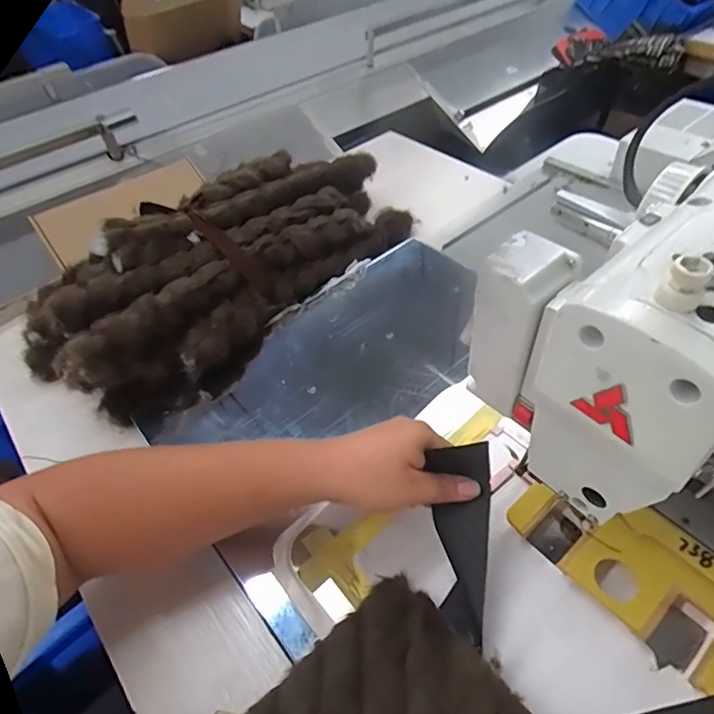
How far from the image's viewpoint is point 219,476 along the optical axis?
0.398 metres

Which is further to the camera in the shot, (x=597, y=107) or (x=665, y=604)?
(x=597, y=107)

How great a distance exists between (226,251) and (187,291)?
0.081 meters

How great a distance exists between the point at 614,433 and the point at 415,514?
0.208 meters

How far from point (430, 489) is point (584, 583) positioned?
0.467ft

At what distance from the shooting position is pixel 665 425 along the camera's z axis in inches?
10.06

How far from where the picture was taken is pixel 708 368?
0.230 meters

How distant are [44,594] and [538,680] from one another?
1.165ft

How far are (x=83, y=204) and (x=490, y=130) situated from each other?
101.3 cm

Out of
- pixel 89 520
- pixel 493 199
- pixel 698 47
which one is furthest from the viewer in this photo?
pixel 698 47

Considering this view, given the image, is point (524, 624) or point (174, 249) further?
point (174, 249)

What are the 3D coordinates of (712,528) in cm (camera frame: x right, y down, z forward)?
(28.3, 13.6, 39.6)

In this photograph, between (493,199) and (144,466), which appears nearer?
(144,466)

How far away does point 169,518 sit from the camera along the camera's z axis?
0.408 meters

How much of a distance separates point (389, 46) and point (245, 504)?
1.349 meters

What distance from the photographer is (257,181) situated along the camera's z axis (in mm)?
695

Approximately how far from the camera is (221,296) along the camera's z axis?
23.33 inches

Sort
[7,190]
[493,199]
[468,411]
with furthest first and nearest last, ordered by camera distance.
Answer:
[7,190]
[493,199]
[468,411]

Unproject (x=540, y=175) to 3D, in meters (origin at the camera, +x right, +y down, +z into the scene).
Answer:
(0.308, -0.305, 0.837)

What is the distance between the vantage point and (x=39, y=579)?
33.7 cm

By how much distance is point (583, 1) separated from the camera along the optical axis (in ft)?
5.062

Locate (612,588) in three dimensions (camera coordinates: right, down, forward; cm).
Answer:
(20.5, 18.7, 40.1)

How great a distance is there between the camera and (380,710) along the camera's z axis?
0.346m
